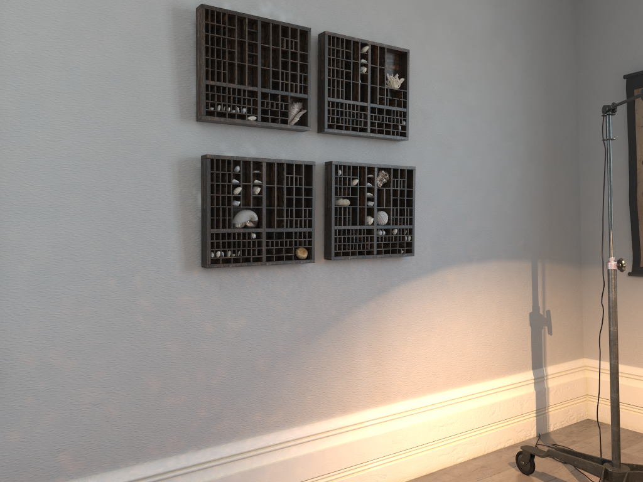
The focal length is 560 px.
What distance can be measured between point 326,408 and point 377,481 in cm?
43

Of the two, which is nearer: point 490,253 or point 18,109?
point 18,109

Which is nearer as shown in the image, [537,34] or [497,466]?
[497,466]

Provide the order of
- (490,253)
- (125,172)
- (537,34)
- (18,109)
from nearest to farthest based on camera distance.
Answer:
1. (18,109)
2. (125,172)
3. (490,253)
4. (537,34)

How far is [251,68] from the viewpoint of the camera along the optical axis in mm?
2159

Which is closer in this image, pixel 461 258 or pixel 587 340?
pixel 461 258

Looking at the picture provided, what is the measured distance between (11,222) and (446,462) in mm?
2172

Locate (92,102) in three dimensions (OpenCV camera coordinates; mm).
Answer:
(-768, -452, 1868)

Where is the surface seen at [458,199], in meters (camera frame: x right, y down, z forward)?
(0.70, -0.19, 2.83)

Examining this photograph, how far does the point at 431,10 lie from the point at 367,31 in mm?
446

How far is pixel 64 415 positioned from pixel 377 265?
4.55 ft

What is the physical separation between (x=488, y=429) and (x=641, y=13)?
2.43m

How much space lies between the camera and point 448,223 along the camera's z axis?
2.79 metres

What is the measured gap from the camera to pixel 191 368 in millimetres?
2046

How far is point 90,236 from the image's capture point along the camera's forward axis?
1861mm

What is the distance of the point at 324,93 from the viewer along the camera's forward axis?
2.31 meters

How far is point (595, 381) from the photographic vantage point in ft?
10.9

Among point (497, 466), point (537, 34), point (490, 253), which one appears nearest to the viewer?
point (497, 466)

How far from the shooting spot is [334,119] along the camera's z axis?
2347 millimetres

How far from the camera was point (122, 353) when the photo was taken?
1.91 m

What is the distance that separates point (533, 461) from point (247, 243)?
168 centimetres

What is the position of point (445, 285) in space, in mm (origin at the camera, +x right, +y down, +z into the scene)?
(618, 239, 2774)

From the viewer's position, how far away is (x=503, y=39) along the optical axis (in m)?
3.04
